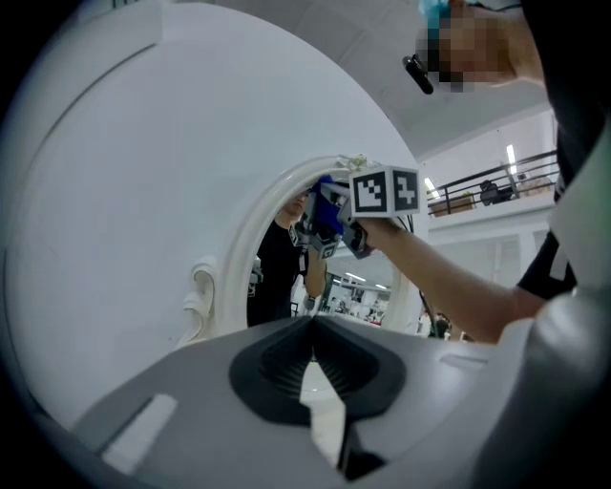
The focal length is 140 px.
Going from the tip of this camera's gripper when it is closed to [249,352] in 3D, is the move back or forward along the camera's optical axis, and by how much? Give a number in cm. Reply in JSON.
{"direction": "back", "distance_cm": 5.6}

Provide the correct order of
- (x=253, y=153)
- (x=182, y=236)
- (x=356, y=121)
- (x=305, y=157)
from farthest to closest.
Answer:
(x=356, y=121), (x=305, y=157), (x=253, y=153), (x=182, y=236)

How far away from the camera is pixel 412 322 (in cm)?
45.7

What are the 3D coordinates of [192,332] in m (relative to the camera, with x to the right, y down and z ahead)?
(-0.192, 0.143, 0.170)

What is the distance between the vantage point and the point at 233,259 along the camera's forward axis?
0.205 metres

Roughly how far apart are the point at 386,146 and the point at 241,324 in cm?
80.1

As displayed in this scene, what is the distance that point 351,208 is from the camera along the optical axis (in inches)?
8.12

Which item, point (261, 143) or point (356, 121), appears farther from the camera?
point (356, 121)

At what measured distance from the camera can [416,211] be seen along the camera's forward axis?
0.564ft

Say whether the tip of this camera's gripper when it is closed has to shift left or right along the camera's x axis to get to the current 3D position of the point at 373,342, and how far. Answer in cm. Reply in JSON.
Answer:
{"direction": "right", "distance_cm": 2.4}

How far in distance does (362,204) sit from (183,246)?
0.950 feet

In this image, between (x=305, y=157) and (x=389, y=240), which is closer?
(x=389, y=240)

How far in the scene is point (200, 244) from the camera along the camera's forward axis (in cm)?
20.7

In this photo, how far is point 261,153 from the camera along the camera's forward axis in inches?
10.42

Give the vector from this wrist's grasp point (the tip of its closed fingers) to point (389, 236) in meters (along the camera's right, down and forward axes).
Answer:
(0.117, -0.066, 0.105)

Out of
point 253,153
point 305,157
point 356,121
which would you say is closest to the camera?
point 253,153

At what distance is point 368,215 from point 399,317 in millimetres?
405

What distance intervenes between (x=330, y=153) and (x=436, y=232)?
277.9cm

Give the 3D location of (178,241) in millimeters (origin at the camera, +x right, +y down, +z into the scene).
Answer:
(-222, -5, 190)

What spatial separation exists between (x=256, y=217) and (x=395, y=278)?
476 millimetres

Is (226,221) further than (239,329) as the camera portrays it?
Yes

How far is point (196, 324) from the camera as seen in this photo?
17.4cm

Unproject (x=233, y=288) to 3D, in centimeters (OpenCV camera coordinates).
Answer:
(-11.9, 6.9, 20.0)

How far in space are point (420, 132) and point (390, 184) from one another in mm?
4595

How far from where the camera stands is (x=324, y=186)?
29.2 cm

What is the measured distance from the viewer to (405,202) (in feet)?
0.530

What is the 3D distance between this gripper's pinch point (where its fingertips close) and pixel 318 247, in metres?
0.275
